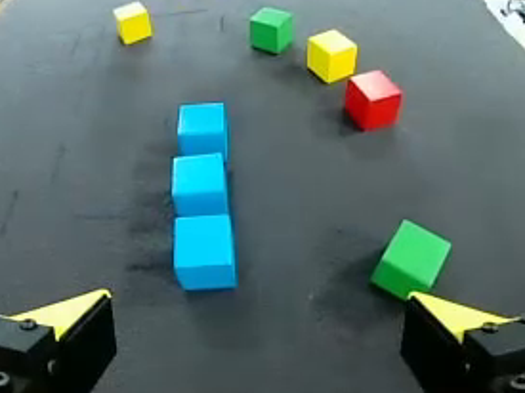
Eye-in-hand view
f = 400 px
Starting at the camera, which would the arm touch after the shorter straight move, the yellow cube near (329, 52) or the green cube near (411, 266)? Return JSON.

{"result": "the green cube"}

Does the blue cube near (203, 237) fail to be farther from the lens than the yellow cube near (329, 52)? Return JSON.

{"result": "yes"}

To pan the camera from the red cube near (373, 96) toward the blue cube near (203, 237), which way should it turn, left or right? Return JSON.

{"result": "left"}

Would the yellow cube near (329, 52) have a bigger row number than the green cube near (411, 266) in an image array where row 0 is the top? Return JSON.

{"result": "no"}

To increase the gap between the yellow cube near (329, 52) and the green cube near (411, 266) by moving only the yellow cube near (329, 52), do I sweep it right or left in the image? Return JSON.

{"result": "left"}

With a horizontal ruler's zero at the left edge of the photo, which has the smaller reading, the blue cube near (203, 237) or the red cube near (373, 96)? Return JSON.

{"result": "the blue cube"}

